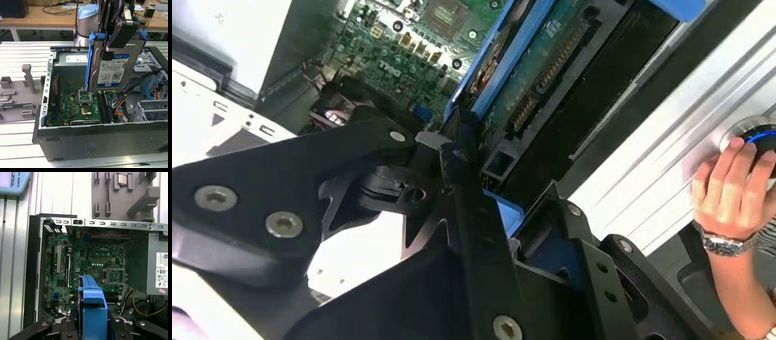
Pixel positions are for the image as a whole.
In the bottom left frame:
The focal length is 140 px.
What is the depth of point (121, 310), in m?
0.437
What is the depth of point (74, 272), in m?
0.439
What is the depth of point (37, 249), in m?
0.286
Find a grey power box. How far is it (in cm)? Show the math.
Pixel: (164, 266)
Edges: (154, 232), (154, 294)
Apparent span = 294 - 232 = 62 px
Actual span ≈ 13.7 cm
Distance from the camera = focal length * actual span / apparent span = 140 * 13.7 / 62 = 30.9 cm
